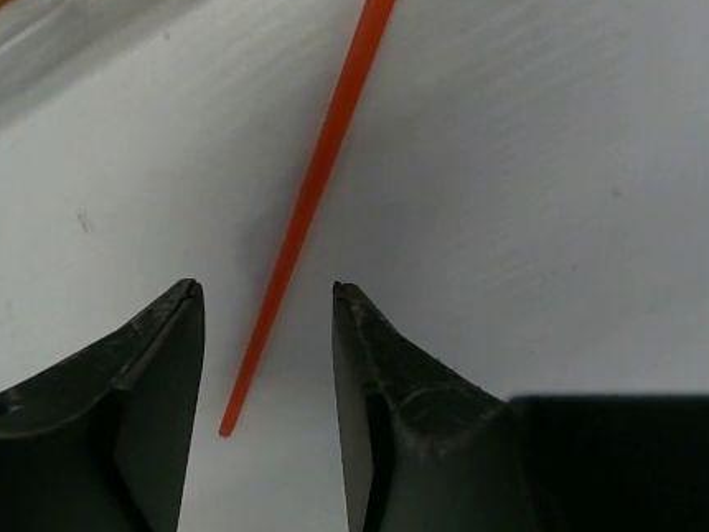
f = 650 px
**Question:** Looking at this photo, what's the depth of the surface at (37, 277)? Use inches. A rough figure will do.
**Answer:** 7in

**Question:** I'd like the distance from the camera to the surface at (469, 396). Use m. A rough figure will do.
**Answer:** 0.09m

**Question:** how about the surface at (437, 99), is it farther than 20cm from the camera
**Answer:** No

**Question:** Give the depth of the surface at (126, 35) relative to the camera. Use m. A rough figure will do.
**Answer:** 0.15m

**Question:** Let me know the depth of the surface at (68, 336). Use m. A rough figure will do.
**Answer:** 0.19m

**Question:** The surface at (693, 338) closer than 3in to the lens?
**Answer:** No

